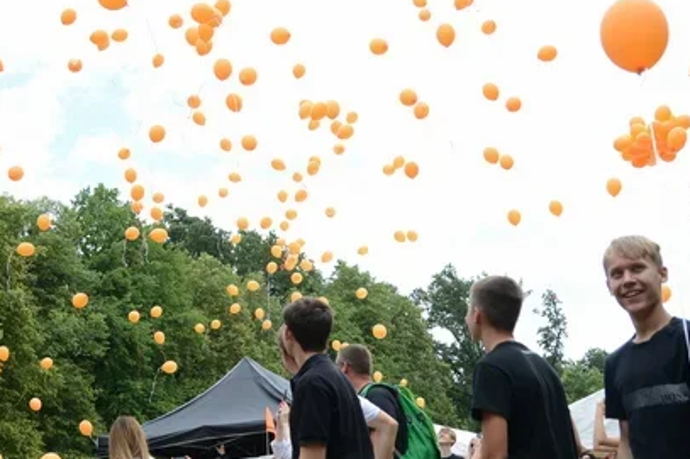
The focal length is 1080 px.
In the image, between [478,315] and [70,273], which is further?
[70,273]

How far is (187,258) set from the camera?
42.9 meters

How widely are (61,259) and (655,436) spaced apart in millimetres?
31980

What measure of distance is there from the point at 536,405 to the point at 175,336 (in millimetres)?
34899

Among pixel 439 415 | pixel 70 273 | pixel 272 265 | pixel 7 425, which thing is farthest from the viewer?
pixel 439 415

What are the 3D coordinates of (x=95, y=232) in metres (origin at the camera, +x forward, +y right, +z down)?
(38.66, -9.07, 0.13)

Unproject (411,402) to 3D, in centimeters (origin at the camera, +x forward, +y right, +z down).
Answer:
(574, 34, 91)

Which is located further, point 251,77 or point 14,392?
point 14,392

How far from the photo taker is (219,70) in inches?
367

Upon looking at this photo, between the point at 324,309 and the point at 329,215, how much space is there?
847cm

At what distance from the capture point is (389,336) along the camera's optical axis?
167 feet

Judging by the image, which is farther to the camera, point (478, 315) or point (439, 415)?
point (439, 415)

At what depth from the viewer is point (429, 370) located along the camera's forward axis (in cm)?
5184

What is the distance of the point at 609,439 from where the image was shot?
5.51 m

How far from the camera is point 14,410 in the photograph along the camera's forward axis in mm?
29397

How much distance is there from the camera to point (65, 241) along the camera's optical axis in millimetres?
34150

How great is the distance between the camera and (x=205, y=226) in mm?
53432

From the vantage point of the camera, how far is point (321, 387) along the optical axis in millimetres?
3937

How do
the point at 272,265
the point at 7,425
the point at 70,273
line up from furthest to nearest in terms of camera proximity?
the point at 70,273, the point at 7,425, the point at 272,265

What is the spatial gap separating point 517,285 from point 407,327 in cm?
4859

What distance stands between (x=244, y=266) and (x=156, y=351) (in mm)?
16908

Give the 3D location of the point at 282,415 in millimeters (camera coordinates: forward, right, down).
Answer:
(8050, -472, 1392)

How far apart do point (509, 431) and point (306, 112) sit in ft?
23.6
